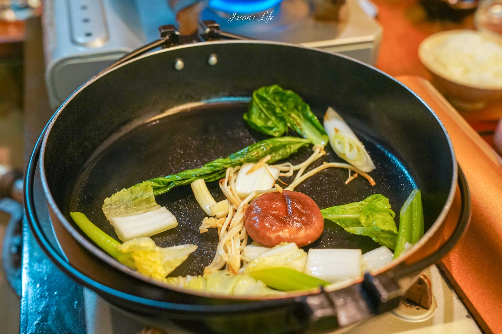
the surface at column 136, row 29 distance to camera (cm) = 35.0
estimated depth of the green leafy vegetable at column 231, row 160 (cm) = 29.8
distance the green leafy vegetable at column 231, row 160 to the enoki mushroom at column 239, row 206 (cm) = 3.5
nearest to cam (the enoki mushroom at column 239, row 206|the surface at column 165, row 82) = enoki mushroom at column 239, row 206
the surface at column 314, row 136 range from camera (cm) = 31.9
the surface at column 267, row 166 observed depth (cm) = 29.9
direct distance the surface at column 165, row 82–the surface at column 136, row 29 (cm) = 4.9
